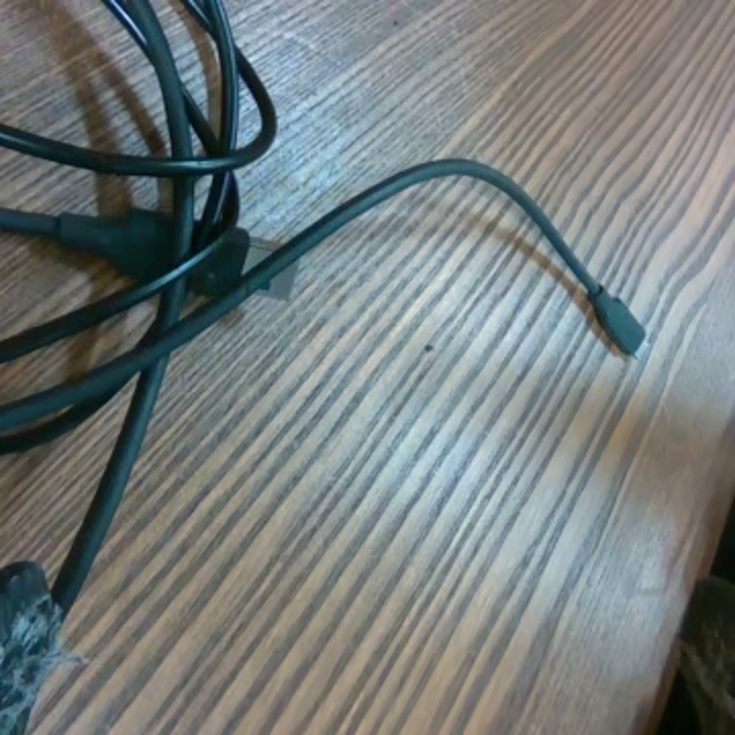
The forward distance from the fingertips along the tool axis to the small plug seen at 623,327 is 17.0 centimeters.
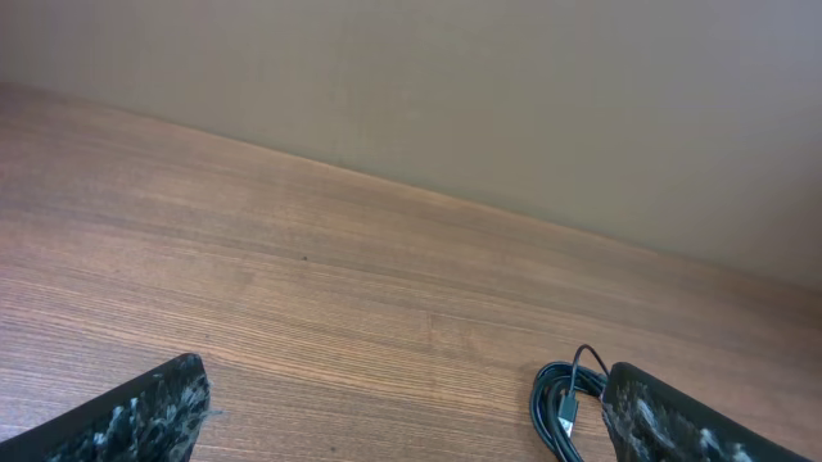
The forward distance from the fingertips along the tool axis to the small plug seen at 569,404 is 15.9 centimeters.
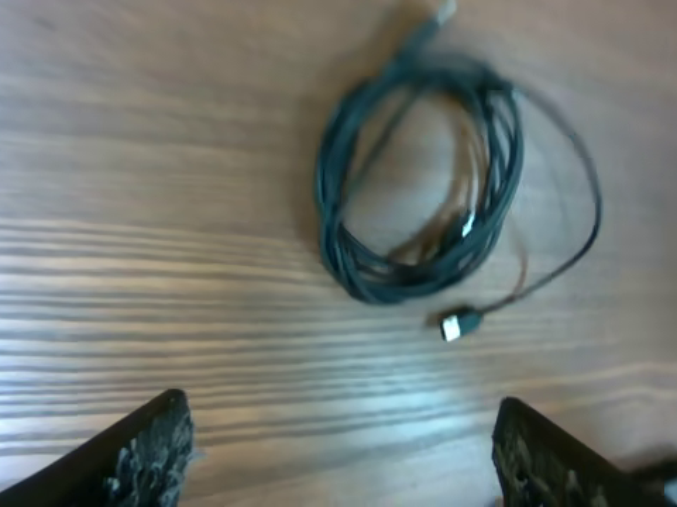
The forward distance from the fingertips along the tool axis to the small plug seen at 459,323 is 17.3 centimeters.
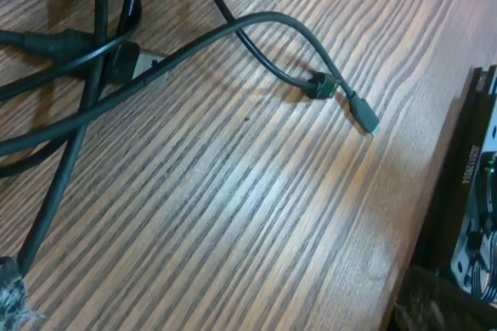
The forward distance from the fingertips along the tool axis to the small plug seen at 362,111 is 16.9 centimeters.
